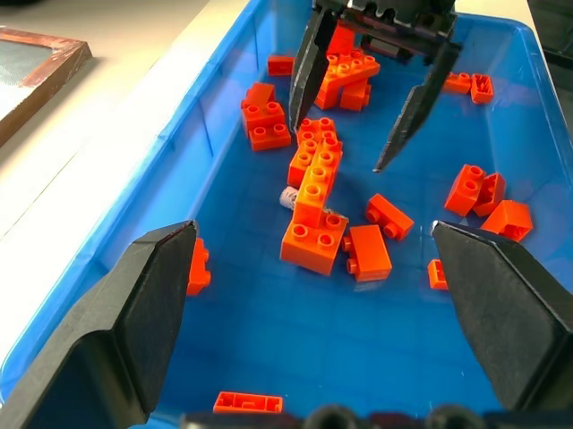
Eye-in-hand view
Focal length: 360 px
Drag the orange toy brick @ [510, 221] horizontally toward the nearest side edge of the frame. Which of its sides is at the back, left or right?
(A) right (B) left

(B) left

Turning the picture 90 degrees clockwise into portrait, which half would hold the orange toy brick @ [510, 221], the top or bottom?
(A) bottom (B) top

(A) bottom

